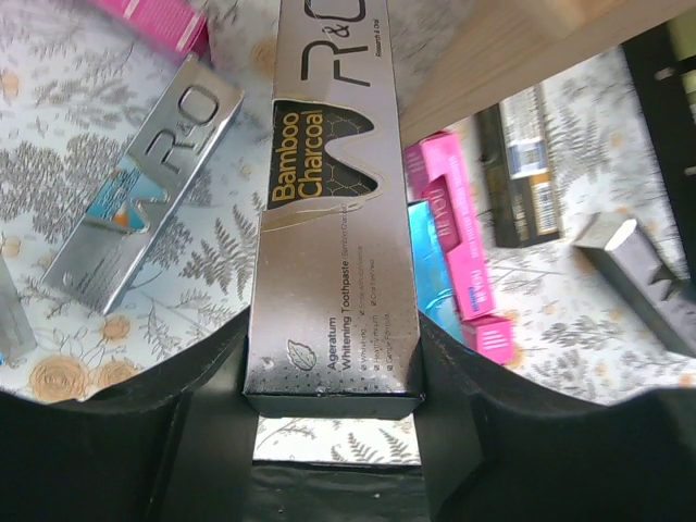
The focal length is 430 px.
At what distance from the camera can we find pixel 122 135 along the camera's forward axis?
322 mm

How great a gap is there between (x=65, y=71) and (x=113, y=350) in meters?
0.212

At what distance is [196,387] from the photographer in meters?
0.078

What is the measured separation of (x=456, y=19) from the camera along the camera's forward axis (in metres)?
0.387

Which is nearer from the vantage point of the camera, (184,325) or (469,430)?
(469,430)

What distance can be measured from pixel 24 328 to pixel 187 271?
12.4 centimetres

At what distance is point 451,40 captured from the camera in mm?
381

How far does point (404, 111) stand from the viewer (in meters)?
0.381

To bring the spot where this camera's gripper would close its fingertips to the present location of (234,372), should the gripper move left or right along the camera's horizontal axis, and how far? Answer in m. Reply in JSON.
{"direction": "left", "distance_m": 0.024}

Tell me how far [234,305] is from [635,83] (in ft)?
1.424

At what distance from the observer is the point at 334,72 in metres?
0.161

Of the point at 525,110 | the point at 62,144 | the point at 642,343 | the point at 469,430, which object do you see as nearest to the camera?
the point at 469,430

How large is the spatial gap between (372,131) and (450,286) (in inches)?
9.68

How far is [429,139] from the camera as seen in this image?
34.7 cm

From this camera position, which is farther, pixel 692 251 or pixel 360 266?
pixel 692 251

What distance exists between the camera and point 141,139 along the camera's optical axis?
0.290 meters

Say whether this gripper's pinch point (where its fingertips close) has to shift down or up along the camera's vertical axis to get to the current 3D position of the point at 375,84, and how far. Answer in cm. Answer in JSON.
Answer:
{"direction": "up", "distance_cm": 8.6}

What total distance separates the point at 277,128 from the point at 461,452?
0.379 ft

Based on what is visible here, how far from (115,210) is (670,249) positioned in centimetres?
55.7

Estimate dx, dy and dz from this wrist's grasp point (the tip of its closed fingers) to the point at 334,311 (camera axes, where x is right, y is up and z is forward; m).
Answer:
(0.000, 0.005, -0.034)

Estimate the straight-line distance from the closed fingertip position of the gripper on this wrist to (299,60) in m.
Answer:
0.099

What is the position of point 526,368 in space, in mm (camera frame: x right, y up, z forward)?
(192, -105, 434)

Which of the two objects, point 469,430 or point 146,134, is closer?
point 469,430

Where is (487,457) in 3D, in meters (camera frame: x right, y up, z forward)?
(0.022, -0.028, 0.062)

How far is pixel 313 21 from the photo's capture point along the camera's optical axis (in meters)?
0.175

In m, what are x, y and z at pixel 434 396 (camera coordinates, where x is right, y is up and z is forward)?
(0.022, -0.030, 0.099)

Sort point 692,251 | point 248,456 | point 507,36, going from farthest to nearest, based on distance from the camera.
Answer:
1. point 692,251
2. point 507,36
3. point 248,456
